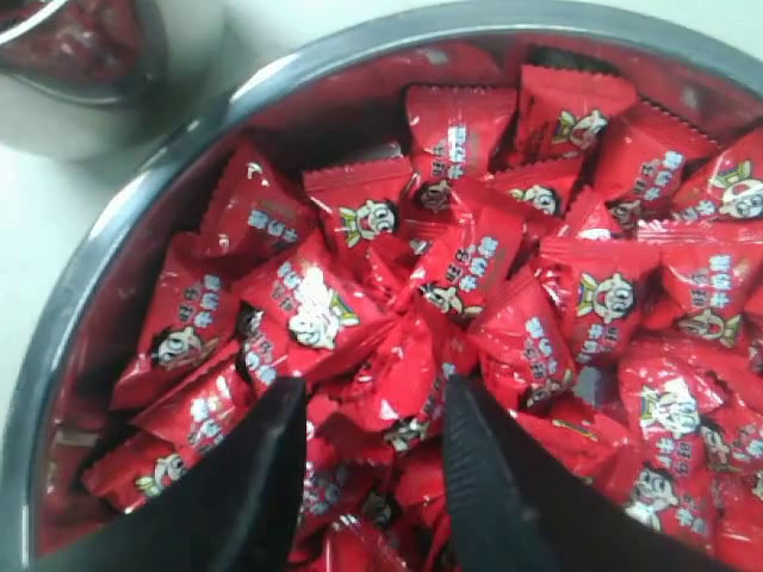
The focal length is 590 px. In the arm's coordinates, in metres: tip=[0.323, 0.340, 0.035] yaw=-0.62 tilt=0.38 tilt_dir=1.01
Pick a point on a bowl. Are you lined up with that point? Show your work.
Bowl: at (327, 101)
Going straight down, the gripper lands at: (377, 404)
Offset right in the image ~ -0.015 m
Offset up in the image ~ 0.072 m
Image right, in the arm's axes = (cos(yaw), sin(yaw)) = (cos(-0.62), sin(-0.62)) = (0.814, -0.581)
Image up, in the arm's axes = (-sin(yaw), cos(yaw)) = (0.581, 0.814)
Move = offset right * image right + offset up * image up = -0.015 * (0.814, -0.581) + 0.072 * (0.581, 0.814) = (0.030, 0.067) m
Goal = tip + move = (0.323, 0.340) + (0.030, 0.067) = (0.353, 0.407) m
Distance to move = sqrt(0.030**2 + 0.067**2) = 0.073 m
Lined up (within 0.02 m)? 0.073 >= 0.02, so no
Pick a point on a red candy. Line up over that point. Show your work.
Red candy: at (188, 322)
Going straight down, the gripper lands at: (377, 404)
Offset right in the image ~ -0.047 m
Offset up in the image ~ 0.017 m
Image right, in the arm's axes = (cos(yaw), sin(yaw)) = (cos(-0.62), sin(-0.62)) = (0.814, -0.581)
Image up, in the arm's axes = (-sin(yaw), cos(yaw)) = (0.581, 0.814)
Move = offset right * image right + offset up * image up = -0.047 * (0.814, -0.581) + 0.017 * (0.581, 0.814) = (-0.028, 0.041) m
Goal = tip + move = (0.323, 0.340) + (-0.028, 0.041) = (0.295, 0.381) m
Distance to move = sqrt((-0.028)**2 + 0.041**2) = 0.050 m
Lined up before moving (within 0.02 m)? 0.050 >= 0.02, so no
